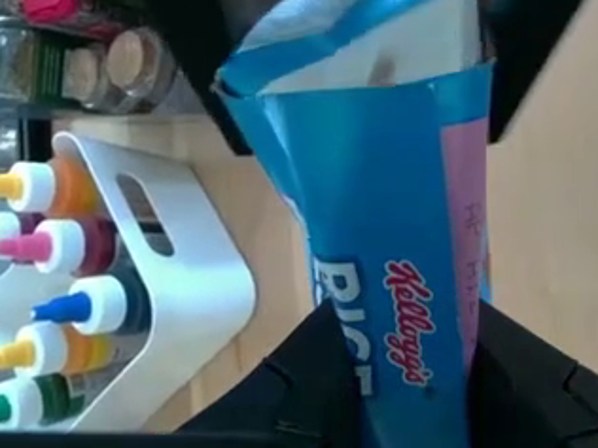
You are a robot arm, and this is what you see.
Not the length, the width: how wide is the small bottle at (105, 305) (centimetres)? Tell me briefly.
Something like 2.7 cm.
